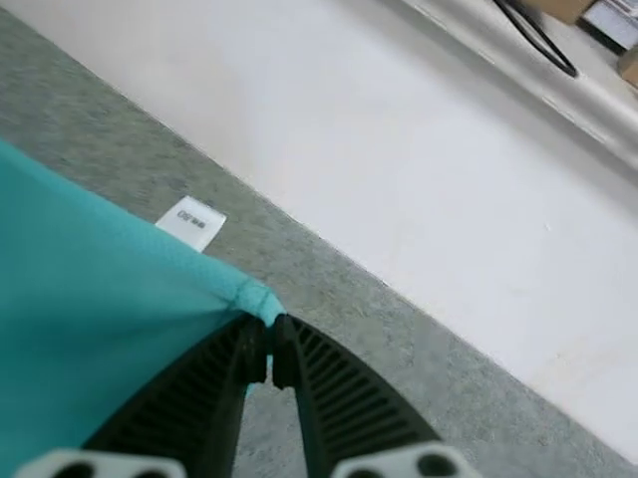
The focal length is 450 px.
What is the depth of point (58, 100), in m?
0.478
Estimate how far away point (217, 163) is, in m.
0.516
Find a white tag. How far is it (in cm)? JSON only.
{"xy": [189, 221], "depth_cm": 43.3}
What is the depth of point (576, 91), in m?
0.322
